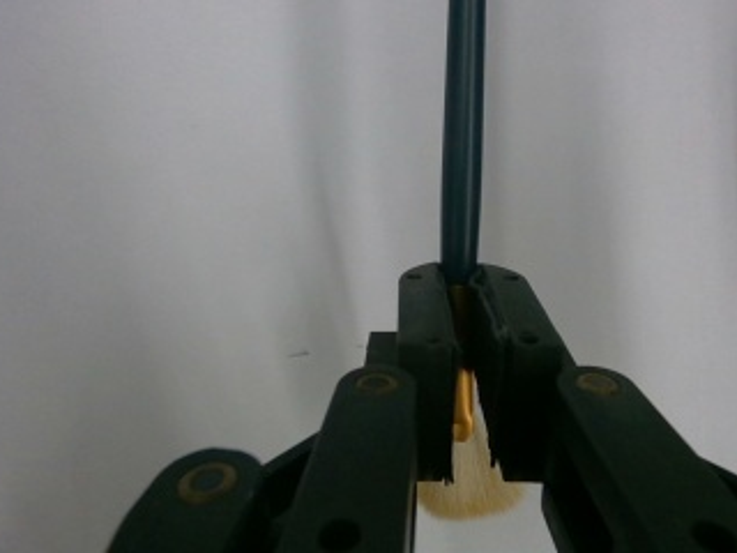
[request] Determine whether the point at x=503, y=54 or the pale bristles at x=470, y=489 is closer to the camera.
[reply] the pale bristles at x=470, y=489
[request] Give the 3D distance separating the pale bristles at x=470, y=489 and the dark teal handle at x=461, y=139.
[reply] 6.4 cm
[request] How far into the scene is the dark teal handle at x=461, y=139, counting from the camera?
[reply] 8.2 cm
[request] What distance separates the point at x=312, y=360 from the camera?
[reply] 16.7 cm
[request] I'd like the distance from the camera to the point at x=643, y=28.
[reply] 15.3 cm
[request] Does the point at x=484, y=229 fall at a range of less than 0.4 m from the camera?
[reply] yes
